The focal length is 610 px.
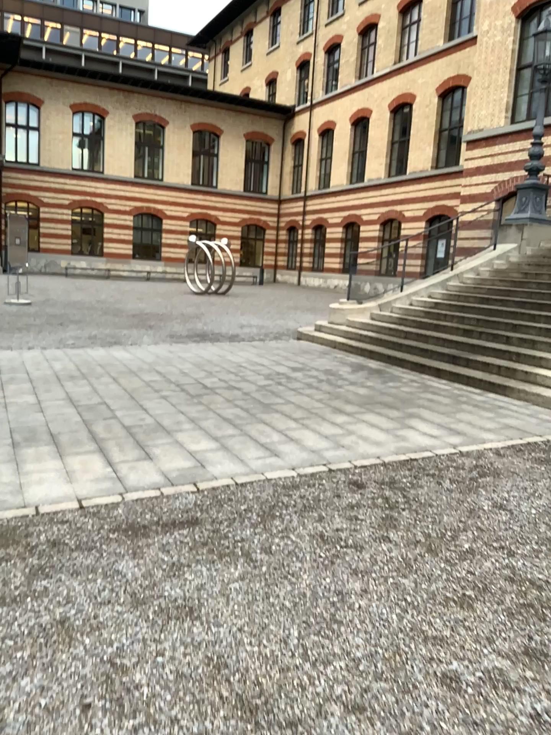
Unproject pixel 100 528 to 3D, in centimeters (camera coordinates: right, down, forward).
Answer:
(-96, 93, 340)

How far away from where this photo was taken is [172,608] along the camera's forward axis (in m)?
2.62

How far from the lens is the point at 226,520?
3.56m

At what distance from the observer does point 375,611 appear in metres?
2.64

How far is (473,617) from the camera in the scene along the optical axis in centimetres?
263

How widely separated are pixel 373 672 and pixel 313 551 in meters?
0.96

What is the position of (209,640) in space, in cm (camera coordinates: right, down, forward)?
(-25, 110, 241)

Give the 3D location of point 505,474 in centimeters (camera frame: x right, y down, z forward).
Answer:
(166, 82, 443)

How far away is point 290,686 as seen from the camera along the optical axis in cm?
216

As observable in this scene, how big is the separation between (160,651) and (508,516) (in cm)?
227

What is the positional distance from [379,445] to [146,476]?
6.25 feet

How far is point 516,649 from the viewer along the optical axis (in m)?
2.42

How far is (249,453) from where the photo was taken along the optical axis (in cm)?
466

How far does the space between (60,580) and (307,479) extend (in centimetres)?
187

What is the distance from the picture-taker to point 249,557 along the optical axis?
3111 millimetres

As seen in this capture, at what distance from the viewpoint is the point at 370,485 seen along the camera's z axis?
4.18m
